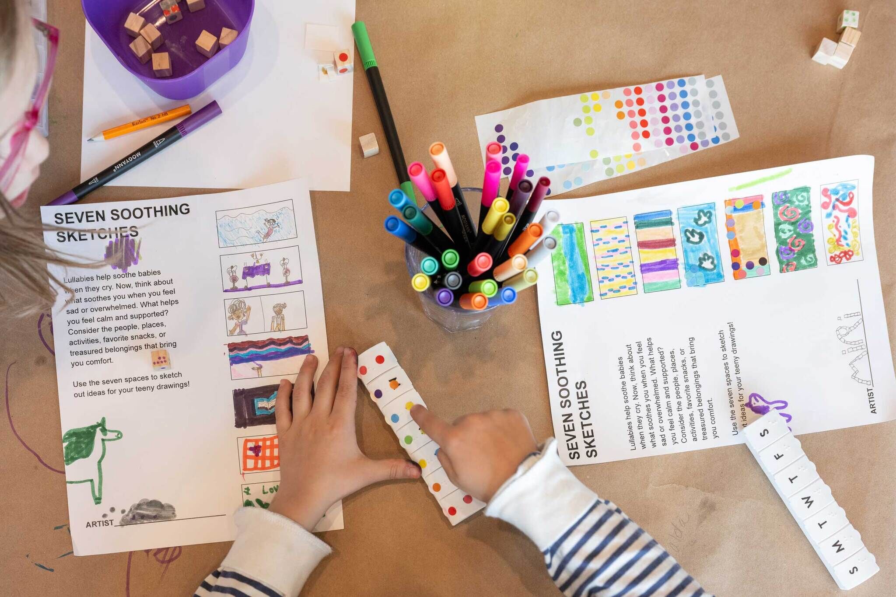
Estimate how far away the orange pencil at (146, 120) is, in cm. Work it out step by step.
Edge pixels: (87, 141), (190, 108)
Real size parallel to the image plane ≈ 11.7 cm
Size in the image = √((190 - 87)² + (141 - 108)²) = 108 px
Focal length ≈ 580 px
Distance = focal length · real size / size in the image = 580 · 11.7 / 108 = 62.8 cm
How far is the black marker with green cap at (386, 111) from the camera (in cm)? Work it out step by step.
Edge pixels: (357, 21), (414, 203)
Real size parallel to the image plane ≈ 20.6 cm
Size in the image = √((414 - 357)² + (203 - 21)²) = 191 px
Distance = focal length · real size / size in the image = 580 · 20.6 / 191 = 62.6 cm
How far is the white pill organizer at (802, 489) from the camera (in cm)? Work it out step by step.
Edge pixels: (757, 419), (863, 581)
Real size parallel to the image plane ≈ 20.3 cm
Size in the image = √((863 - 757)² + (581 - 419)²) = 194 px
Distance = focal length · real size / size in the image = 580 · 20.3 / 194 = 60.7 cm
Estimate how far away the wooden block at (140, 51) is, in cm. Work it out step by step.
Edge pixels: (134, 39), (149, 60)
Real size parallel to the image plane ≈ 2.7 cm
Size in the image = √((149 - 134)² + (60 - 39)²) = 26 px
Distance = focal length · real size / size in the image = 580 · 2.7 / 26 = 60.2 cm
